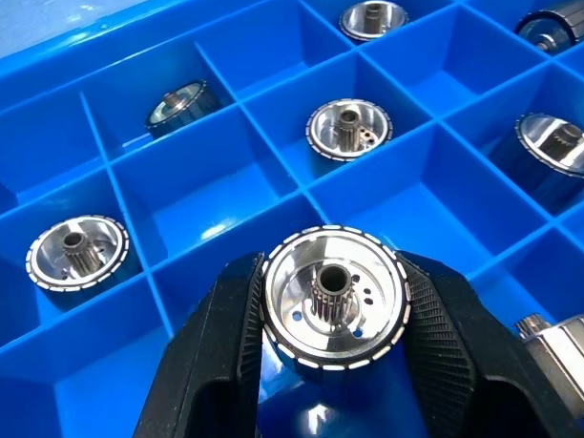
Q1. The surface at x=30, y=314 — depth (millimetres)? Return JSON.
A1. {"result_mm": 138}

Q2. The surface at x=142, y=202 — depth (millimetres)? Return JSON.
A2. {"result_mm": 152}

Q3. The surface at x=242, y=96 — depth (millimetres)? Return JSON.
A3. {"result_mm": 187}

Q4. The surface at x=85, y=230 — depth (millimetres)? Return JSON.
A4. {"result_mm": 137}

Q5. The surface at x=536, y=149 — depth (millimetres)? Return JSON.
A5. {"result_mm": 130}

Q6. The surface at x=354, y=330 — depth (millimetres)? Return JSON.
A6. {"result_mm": 82}

